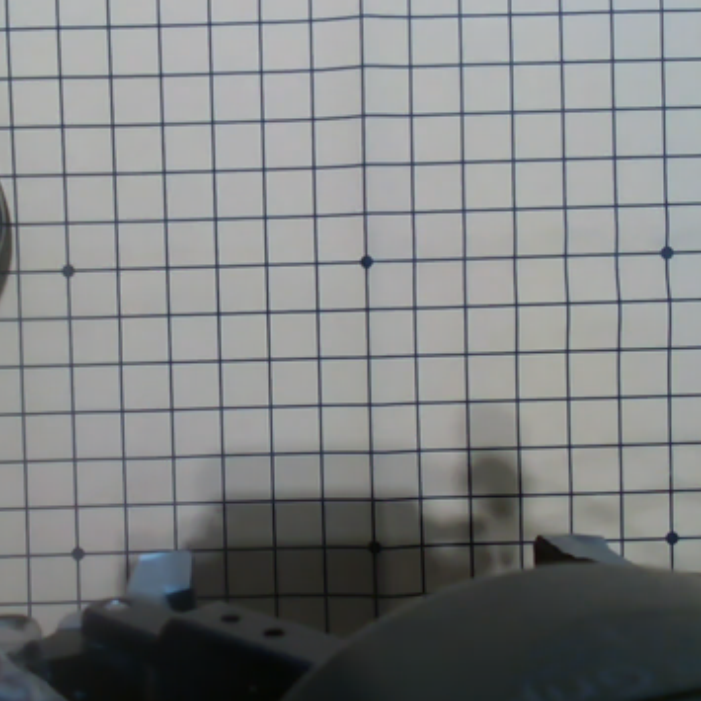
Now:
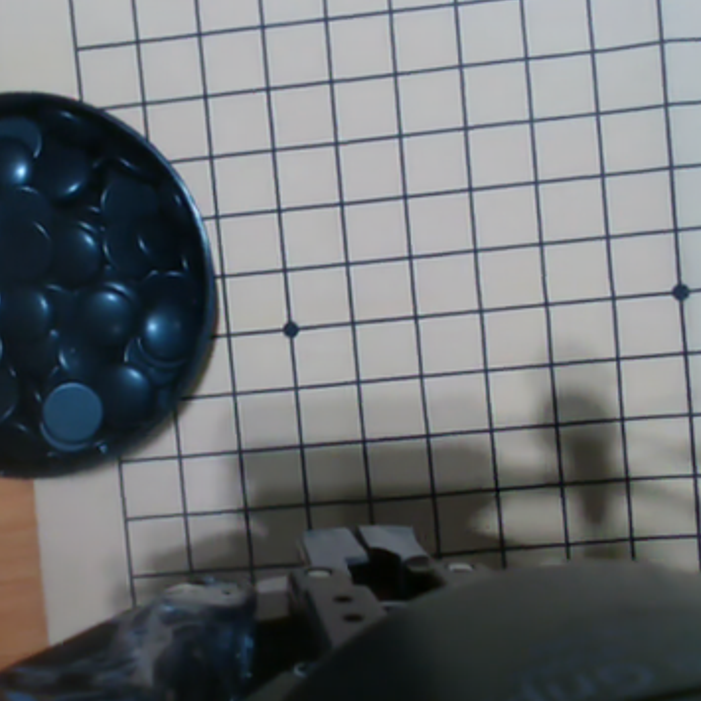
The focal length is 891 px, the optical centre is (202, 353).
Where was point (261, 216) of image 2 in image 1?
[50, 178]
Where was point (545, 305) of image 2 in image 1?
[266, 265]
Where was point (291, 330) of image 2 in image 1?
[68, 271]
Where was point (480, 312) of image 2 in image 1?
[216, 268]
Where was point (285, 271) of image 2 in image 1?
[66, 224]
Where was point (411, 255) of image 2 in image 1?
[166, 219]
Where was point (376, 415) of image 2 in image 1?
[131, 344]
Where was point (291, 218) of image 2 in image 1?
[73, 182]
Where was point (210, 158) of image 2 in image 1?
[11, 129]
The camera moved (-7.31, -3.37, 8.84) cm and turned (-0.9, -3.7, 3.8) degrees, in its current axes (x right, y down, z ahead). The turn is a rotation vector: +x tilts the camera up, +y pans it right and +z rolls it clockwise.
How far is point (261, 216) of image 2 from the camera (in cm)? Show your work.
In image 1: (50, 178)
Lens distortion: small
With the camera's turn undone = (50, 178) rotated by (0.9, 3.7, -3.8) degrees = (97, 174)
Disparity in x = 97 - 261 = -164 px
Pixels from centre = 97 - 202 = -105 px
Depth = (focal length × move right - pixels from centre × move ahead) / disparity = (891 × (-7.31) - (-105) × 8.84) / (-164) = (-6513.21 - (-928.2)) / (-164) = -5585.01 / (-164) = 34.1 cm
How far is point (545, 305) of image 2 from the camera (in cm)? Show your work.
In image 1: (266, 265)
Lens distortion: small
With the camera's turn undone = (266, 265) rotated by (0.9, 3.7, -3.8) degrees = (318, 244)
Disparity in x = 318 - 545 = -227 px
Pixels from centre = 318 - 202 = 116 px
Depth = (focal length × move right - pixels from centre × move ahead) / disparity = (891 × (-7.31) - 116 × 8.84) / (-227) = (-6513.21 - 1025.44) / (-227) = -7538.65 / (-227) = 33.2 cm
